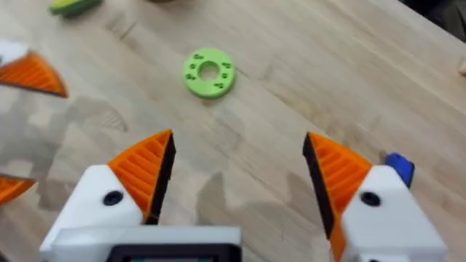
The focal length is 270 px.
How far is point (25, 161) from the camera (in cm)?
42.9
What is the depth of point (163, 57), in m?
0.479
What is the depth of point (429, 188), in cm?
44.1
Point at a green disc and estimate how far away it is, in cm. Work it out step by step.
Location: (211, 89)
Edge pixels: (183, 73), (234, 73)
Size in the image = 234 - 183 = 51 px
True size ≈ 8.7 cm
Distance from the camera = focal length × true size / size in the image = 270 × 8.7 / 51 = 46.1 cm
